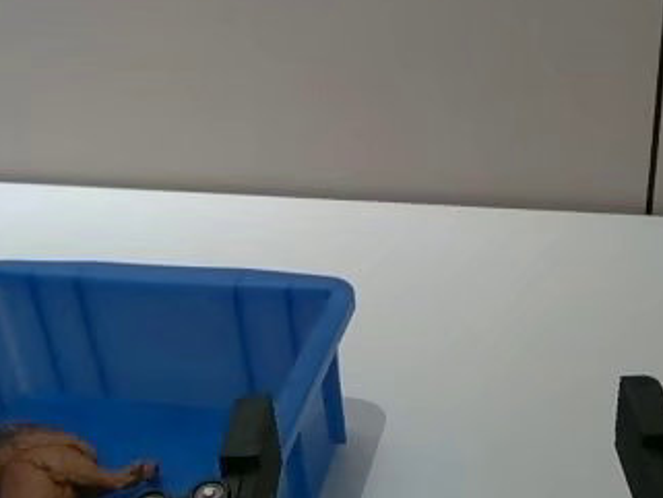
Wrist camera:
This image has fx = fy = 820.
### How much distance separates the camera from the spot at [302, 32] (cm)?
Its depth is about 52.9 cm.

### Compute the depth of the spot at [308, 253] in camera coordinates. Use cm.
About 51.3 cm from the camera.

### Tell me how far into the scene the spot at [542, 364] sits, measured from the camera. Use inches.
It's 15.6 in away.

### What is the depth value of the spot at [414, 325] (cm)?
About 43.7 cm from the camera.

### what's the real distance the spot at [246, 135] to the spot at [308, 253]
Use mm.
Roughly 115 mm in a straight line.

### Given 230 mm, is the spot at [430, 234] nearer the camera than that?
no

